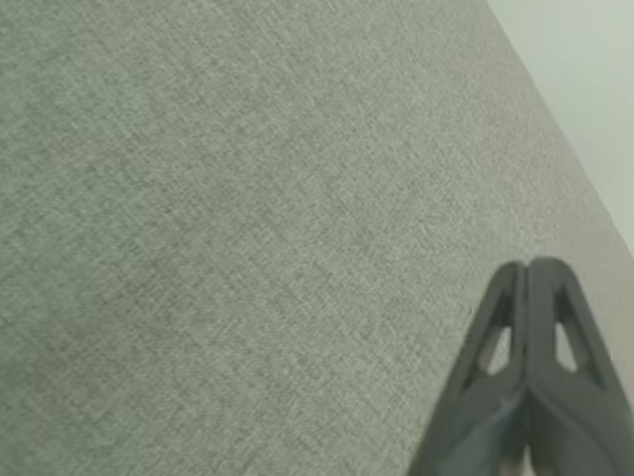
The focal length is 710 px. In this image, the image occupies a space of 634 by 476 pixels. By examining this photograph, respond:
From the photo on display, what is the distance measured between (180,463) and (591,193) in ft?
1.122

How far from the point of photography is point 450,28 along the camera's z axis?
345mm

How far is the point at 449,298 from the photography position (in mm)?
250

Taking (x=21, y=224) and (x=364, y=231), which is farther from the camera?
(x=364, y=231)

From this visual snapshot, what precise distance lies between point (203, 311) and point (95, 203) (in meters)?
0.034

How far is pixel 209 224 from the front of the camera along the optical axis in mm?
194

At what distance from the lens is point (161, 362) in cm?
17.2

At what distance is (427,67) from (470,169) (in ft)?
0.158

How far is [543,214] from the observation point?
0.341 m

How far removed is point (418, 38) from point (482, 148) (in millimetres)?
55

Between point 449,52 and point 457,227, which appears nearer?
point 457,227

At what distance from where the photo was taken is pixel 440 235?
260 millimetres

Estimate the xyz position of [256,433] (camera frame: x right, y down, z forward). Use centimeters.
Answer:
(-1.4, 4.8, 18.1)

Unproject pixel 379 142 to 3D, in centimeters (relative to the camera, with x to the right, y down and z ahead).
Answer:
(2.3, -3.4, 25.6)

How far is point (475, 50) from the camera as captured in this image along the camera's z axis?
359mm

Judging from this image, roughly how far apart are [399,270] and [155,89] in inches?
3.60

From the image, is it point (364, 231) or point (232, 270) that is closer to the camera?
point (232, 270)

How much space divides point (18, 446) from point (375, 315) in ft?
0.340

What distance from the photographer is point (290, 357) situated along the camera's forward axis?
19.5cm

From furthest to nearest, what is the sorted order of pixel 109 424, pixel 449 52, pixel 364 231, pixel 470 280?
pixel 449 52 > pixel 470 280 > pixel 364 231 > pixel 109 424

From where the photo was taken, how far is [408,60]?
296mm

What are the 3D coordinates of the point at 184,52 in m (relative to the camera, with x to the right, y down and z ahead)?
(-0.034, -0.050, 0.210)

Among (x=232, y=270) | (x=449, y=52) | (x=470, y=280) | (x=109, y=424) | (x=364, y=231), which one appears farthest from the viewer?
(x=449, y=52)
